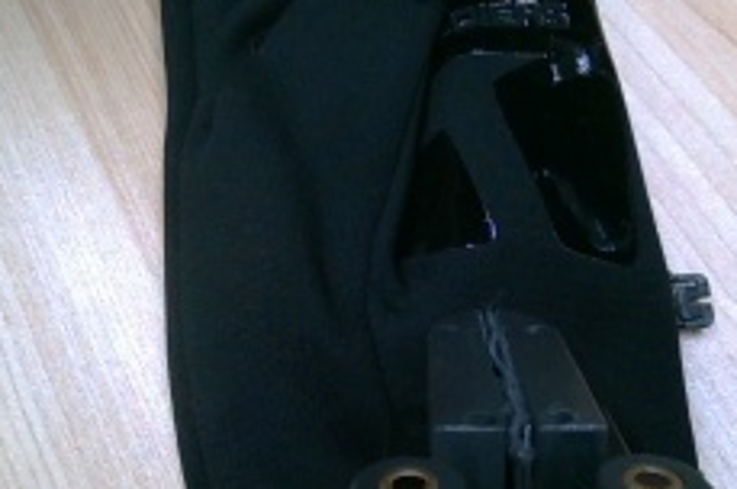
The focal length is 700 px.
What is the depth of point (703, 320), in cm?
14.2
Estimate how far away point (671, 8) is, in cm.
16.6
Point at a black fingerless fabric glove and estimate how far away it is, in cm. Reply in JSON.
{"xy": [407, 188], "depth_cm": 14.1}
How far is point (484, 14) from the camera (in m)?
0.158
